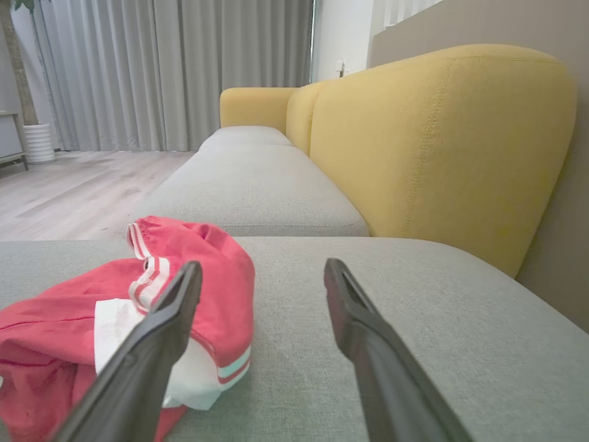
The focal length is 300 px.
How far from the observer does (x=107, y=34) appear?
312.5 cm

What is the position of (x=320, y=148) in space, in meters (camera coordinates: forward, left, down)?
(1.362, -0.109, -0.313)

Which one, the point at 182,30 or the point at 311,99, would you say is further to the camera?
the point at 182,30

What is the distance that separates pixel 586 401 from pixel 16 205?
2.38 meters

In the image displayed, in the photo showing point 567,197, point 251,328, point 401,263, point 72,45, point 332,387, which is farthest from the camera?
point 72,45

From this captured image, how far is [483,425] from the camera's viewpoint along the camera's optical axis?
0.683 feet

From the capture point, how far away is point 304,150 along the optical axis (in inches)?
70.06

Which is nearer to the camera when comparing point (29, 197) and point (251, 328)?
point (251, 328)

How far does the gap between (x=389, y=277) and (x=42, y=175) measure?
3022mm

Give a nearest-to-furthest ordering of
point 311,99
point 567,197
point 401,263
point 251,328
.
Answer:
point 251,328
point 401,263
point 567,197
point 311,99

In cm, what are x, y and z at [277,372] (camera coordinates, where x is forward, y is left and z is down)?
(23.0, 1.3, 11.9)

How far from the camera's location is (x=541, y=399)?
0.23 meters

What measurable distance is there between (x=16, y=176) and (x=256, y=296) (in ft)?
9.99

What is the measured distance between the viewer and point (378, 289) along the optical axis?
1.160ft

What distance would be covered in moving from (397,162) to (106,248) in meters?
0.56

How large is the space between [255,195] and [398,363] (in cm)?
68.2

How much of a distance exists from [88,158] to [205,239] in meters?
3.57

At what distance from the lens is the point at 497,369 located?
0.849ft

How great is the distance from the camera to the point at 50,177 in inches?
89.53

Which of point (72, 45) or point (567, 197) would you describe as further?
point (72, 45)

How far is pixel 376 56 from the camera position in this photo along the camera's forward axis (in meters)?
1.67

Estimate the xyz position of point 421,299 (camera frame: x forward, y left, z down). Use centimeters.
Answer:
(34.4, -13.9, 8.8)

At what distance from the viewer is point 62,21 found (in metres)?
3.02
